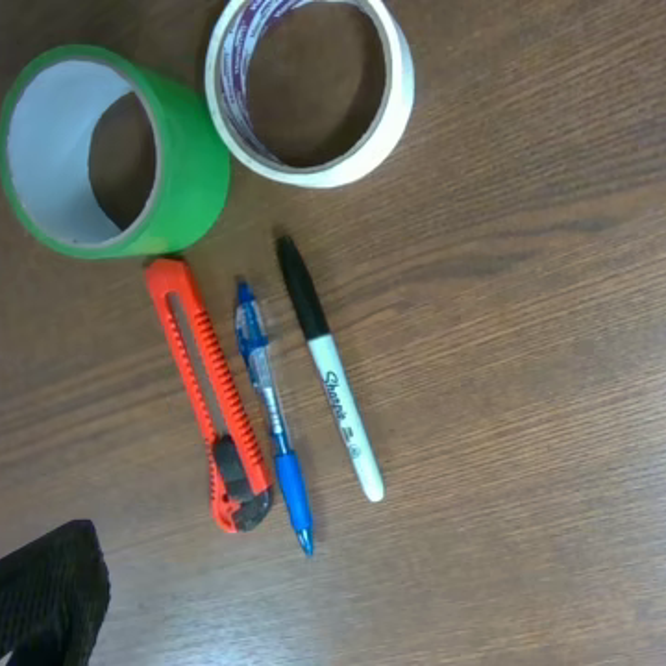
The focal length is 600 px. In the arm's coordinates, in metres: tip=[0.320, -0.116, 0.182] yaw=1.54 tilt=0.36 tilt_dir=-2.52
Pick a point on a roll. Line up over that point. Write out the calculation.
Roll: at (78, 76)
Going straight down, the gripper lands at: (490, 348)
Gap right in the image ≈ -0.185 m
Gap up in the image ≈ 0.121 m
Image right, in the arm's axes = (cos(yaw), sin(yaw)) = (cos(1.54), sin(1.54)) = (0.031, 1.000)
Image up, in the arm's axes = (-sin(yaw), cos(yaw)) = (-1.000, 0.031)
Move = gap right * image right + gap up * image up = -0.185 * (0.031, 1.000) + 0.121 * (-1.000, 0.031) = (-0.127, -0.181) m
New position = tip + move = (0.320, -0.116) + (-0.127, -0.181) = (0.193, -0.297) m
Distance to move = sqrt((-0.127)^2 + (-0.181)^2) = 0.221 m
Lined up already (within 0.02 m)? 0.221 >= 0.02, so no
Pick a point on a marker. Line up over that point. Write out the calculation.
Marker: at (309, 311)
Going straight down, the gripper lands at: (490, 348)
Gap right in the image ≈ -0.087 m
Gap up in the image ≈ 0.015 m
Image right, in the arm's axes = (cos(yaw), sin(yaw)) = (cos(1.54), sin(1.54)) = (0.031, 1.000)
Image up, in the arm's axes = (-sin(yaw), cos(yaw)) = (-1.000, 0.031)
Move = gap right * image right + gap up * image up = -0.087 * (0.031, 1.000) + 0.015 * (-1.000, 0.031) = (-0.018, -0.087) m
New position = tip + move = (0.320, -0.116) + (-0.018, -0.087) = (0.302, -0.203) m
Distance to move = sqrt((-0.018)^2 + (-0.087)^2) = 0.089 m
Lined up already (within 0.02 m)? 0.089 >= 0.02, so no
